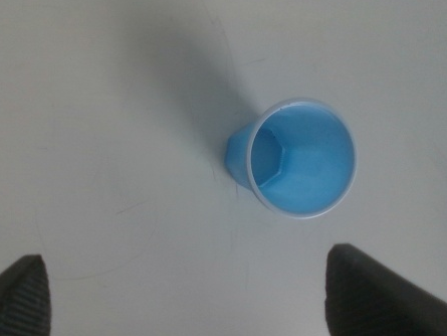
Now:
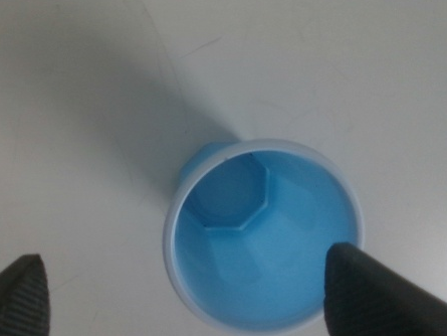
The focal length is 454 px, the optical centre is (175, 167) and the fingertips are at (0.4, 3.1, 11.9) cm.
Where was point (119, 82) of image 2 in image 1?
[199, 74]
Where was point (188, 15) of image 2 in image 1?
[248, 41]
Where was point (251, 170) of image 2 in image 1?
[273, 146]
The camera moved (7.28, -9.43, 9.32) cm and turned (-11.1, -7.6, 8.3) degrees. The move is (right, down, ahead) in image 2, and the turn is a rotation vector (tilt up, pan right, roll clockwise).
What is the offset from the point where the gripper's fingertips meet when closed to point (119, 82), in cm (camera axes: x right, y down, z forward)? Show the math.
Match in image 1: (199, 74)
Lens distortion: small
Without the rotation = (199, 74) rotated by (11.1, 7.6, -8.3) degrees = (242, -32)
Disparity in x = 242 - 119 = 123 px
Pixels from centre = 242 - 175 = 67 px
Depth = (focal length * move right - pixels from centre * move ahead) / disparity = (454 * 7.28 - 67 * 9.32) / 123 = (3305.12 - 624.44) / 123 = 2680.68 / 123 = 21.8 cm
Right of the camera = (x - centre x) * depth / focal length = (119 - 175) * 21.8 / 454 = -2.7 cm
Down from the camera = (y - centre y) * depth / focal length = (82 - 167) * 21.8 / 454 = -4.1 cm
From the fingertips = (right, down, depth) - fingertips = (-2.7, -4.1, 21.8) - (0.4, 3.1, 11.9) = (-3.1, -7.2, 9.9) cm
Would the fingertips close on that exact spot? no
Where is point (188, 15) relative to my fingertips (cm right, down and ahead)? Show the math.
Match in image 1: (248, 41)
Lens distortion: small
Without the rotation = (248, 41) rotated by (11.1, 7.6, -8.3) degrees = (292, -81)
Disparity in x = 292 - 188 = 104 px
Pixels from centre = 292 - 175 = 117 px
Depth = (focal length * move right - pixels from centre * move ahead) / disparity = (454 * 7.28 - 117 * 9.32) / 104 = (3305.12 - 1090.44) / 104 = 2214.68 / 104 = 21.3 cm
Right of the camera = (x - centre x) * depth / focal length = (188 - 175) * 21.3 / 454 = 0.6 cm
Down from the camera = (y - centre y) * depth / focal length = (15 - 167) * 21.3 / 454 = -7.1 cm
From the fingertips = (right, down, depth) - fingertips = (0.6, -7.1, 21.3) - (0.4, 3.1, 11.9) = (0.2, -10.2, 9.4) cm
Would the fingertips close on that exact spot? no
